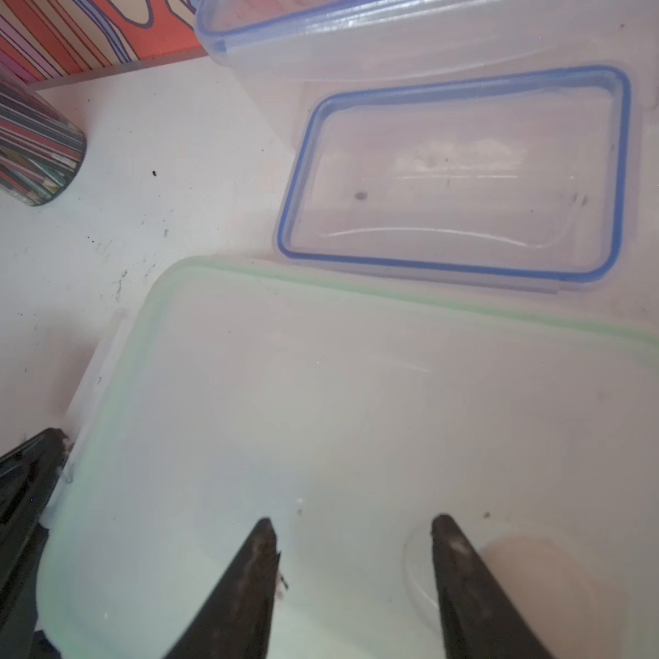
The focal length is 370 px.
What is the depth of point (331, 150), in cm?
24.2
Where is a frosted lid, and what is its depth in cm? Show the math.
Location: (454, 182)
Edge pixels: (297, 160), (625, 181)
Apparent size = √((625 - 297)² + (181 - 160)²) = 329 px
True size ≈ 18.6 cm
Depth = focal length · true size / apparent size = 370 · 18.6 / 329 = 20.9 cm
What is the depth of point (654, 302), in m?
0.155
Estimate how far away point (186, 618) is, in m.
0.159
